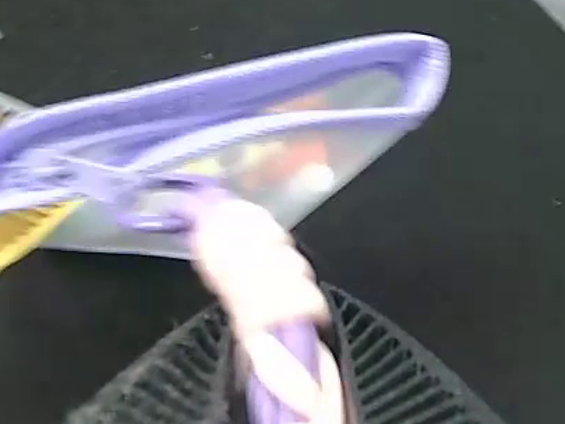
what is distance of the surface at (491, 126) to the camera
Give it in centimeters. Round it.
42
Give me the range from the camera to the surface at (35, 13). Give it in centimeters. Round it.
39
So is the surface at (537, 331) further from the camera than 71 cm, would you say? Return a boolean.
false
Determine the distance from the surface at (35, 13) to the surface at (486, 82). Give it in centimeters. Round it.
29
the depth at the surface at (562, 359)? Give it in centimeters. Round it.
38
